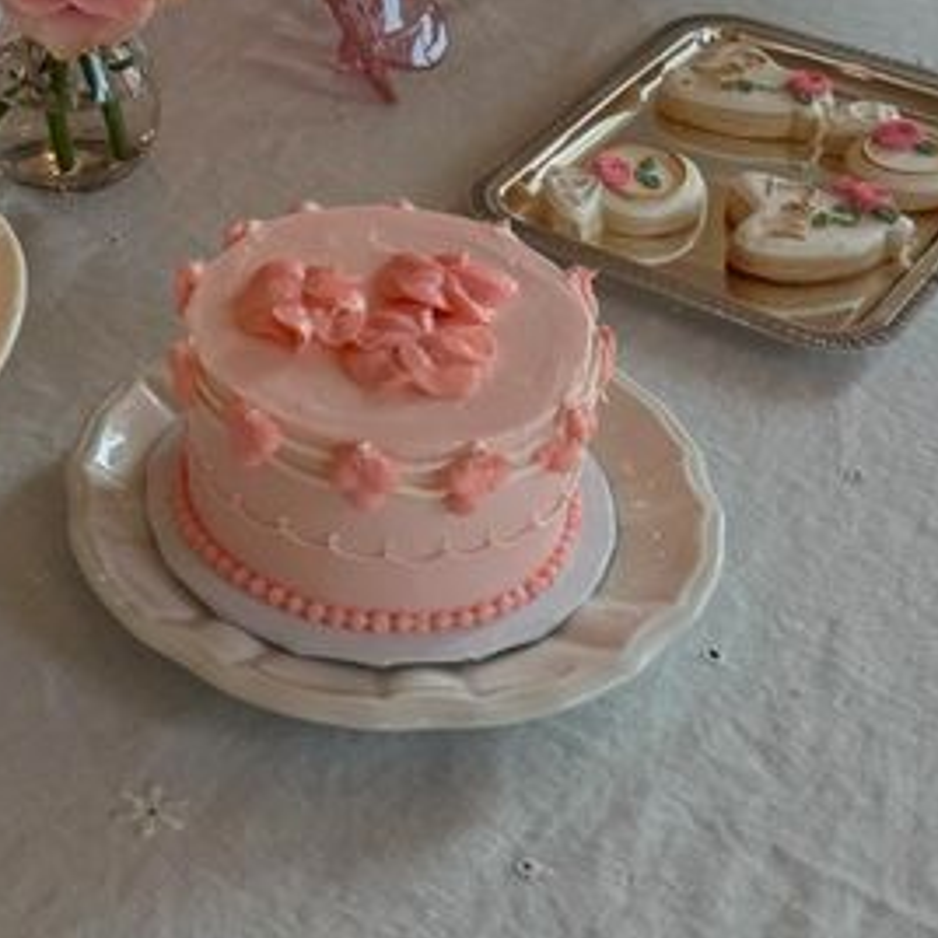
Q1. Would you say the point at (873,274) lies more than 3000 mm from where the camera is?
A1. no

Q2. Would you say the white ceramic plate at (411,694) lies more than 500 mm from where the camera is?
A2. yes

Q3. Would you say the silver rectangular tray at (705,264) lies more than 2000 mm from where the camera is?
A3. no

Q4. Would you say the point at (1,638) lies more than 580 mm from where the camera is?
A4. yes

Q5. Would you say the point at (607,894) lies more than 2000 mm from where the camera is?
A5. no

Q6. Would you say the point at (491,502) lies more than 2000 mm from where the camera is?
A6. no

